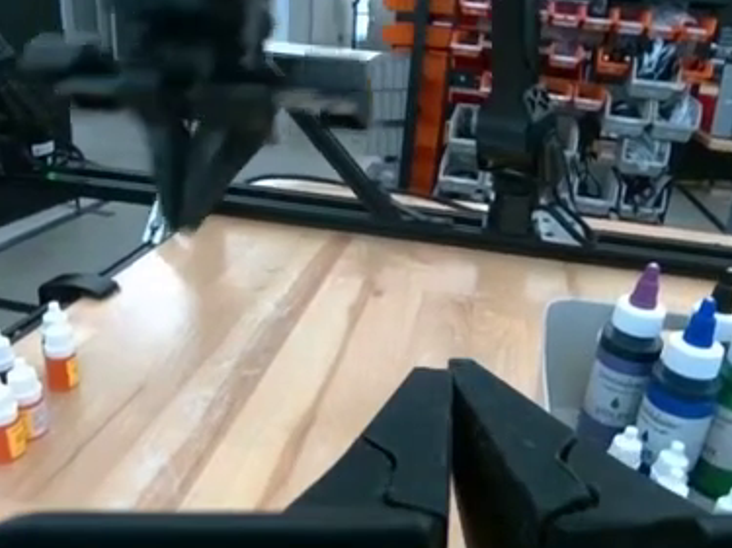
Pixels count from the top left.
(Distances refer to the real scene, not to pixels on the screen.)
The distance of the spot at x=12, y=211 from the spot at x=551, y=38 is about 241.5 centimeters.
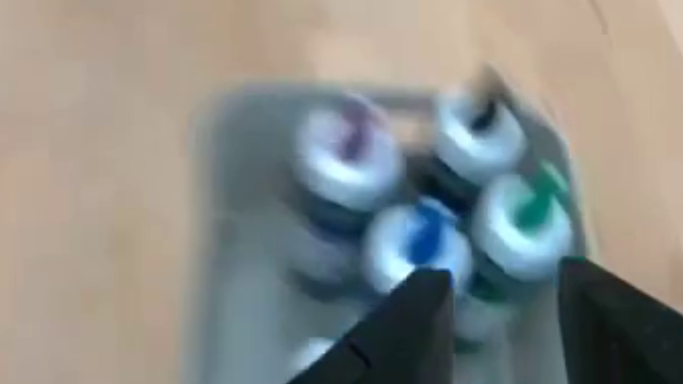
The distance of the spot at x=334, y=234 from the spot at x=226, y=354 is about 8.0 centimeters.
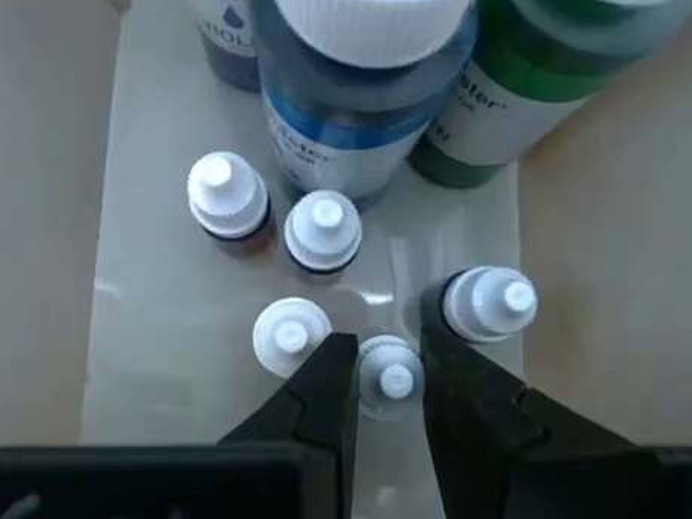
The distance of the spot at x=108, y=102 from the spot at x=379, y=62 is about 10.6 centimeters.
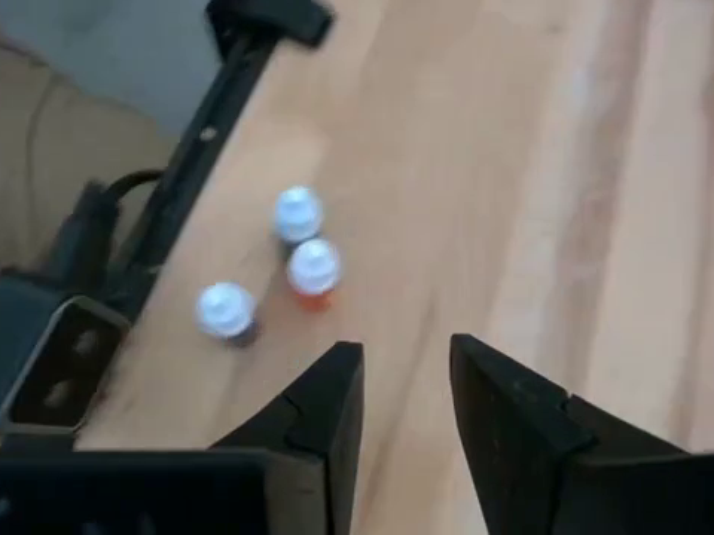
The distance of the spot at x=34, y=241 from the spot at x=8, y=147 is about 9.3 centimeters.
